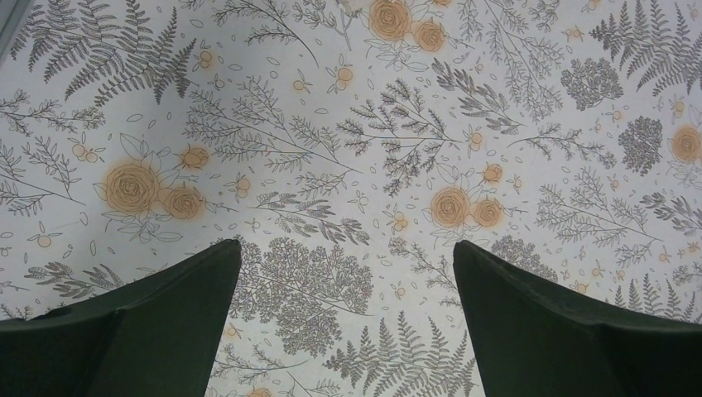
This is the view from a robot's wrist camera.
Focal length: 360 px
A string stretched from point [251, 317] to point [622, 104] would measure 43.0 centimetres.
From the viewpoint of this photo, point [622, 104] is 37.1 centimetres away.
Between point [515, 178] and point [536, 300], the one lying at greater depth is point [515, 178].
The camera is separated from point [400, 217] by 33.4 centimetres.
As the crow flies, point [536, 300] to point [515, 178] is 29.7 centimetres.
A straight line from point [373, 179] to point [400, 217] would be 4.3 centimetres long.
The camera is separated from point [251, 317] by 31.4 centimetres.
